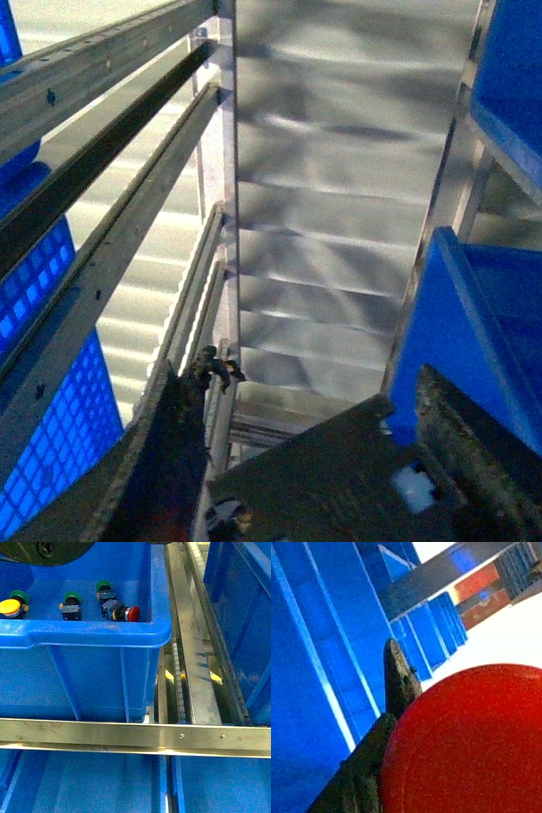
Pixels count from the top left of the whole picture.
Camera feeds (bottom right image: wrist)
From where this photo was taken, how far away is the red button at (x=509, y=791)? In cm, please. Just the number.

7.1

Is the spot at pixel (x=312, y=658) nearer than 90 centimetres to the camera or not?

Yep

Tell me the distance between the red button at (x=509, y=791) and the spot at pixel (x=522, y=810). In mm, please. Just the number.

3

